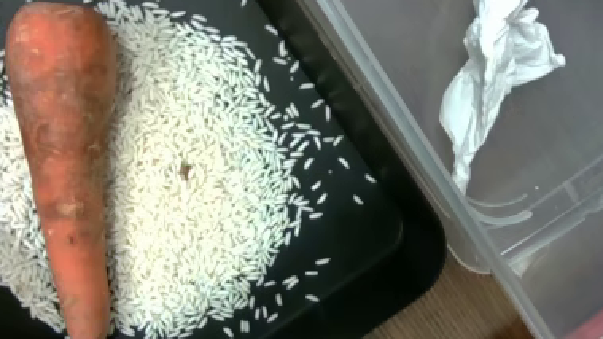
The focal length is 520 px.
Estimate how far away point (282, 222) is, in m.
0.246
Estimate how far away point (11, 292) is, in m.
0.233
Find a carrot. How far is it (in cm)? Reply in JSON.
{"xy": [59, 45], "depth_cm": 18.4}
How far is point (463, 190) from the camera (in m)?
0.232
